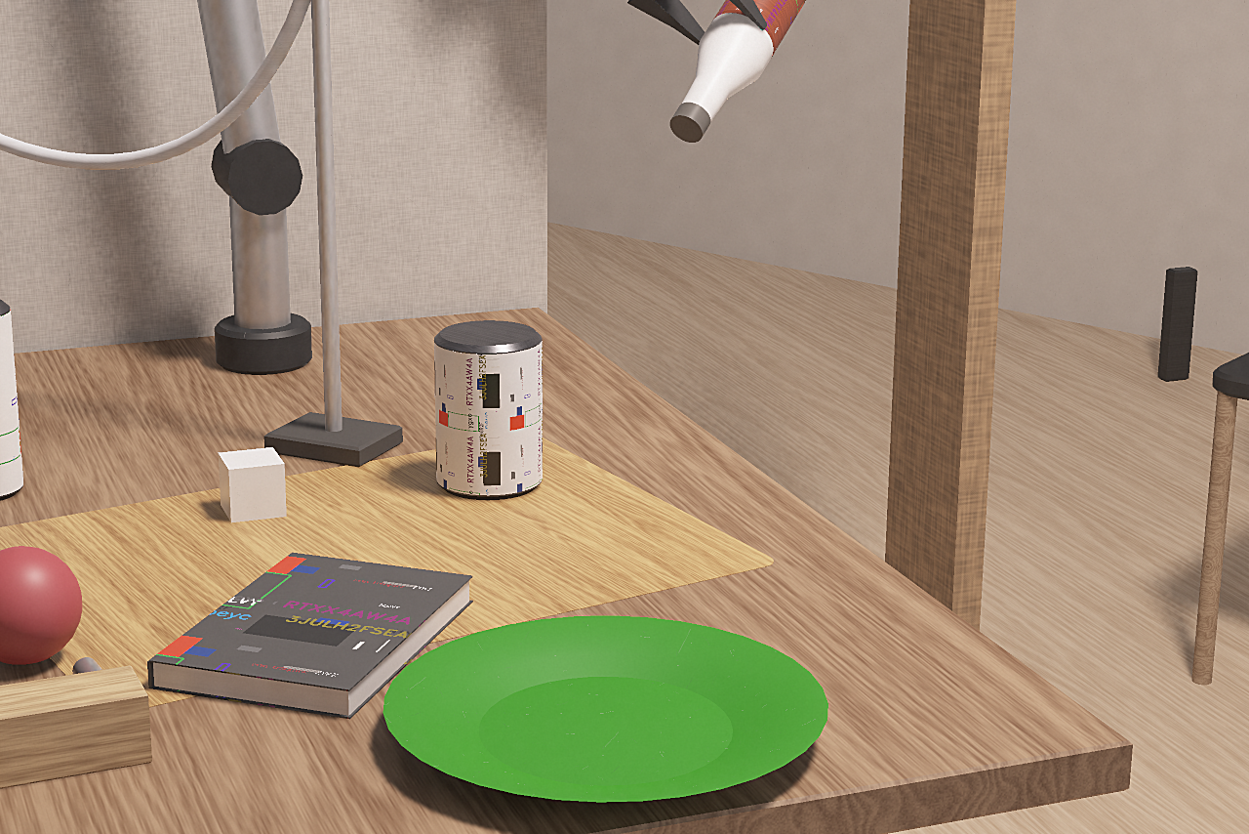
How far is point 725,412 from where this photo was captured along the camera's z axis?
447.8 cm

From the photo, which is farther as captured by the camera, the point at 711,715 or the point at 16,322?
the point at 16,322

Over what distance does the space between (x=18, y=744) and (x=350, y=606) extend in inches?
9.64

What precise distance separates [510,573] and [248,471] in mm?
205

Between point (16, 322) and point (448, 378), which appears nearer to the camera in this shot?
point (448, 378)

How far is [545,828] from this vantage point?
1.10 metres

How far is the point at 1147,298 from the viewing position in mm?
5029

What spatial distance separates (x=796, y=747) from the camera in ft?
3.77

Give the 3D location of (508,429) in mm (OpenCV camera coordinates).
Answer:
(-79, 8, 1544)

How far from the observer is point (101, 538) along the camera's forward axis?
1483 mm

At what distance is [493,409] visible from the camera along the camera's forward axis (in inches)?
60.52

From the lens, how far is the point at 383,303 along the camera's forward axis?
6.627 feet

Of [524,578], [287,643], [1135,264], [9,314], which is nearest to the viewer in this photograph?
[287,643]

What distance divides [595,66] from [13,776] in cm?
488.2

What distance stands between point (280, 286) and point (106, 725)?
0.74m

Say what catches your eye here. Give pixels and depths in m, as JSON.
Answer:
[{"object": "bottle", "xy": [731, 61], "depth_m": 1.919}, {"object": "ball", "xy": [36, 604], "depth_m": 1.255}]

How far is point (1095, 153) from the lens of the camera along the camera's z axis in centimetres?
503.0

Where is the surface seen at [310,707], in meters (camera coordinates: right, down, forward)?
(-0.170, 0.157, 1.230)
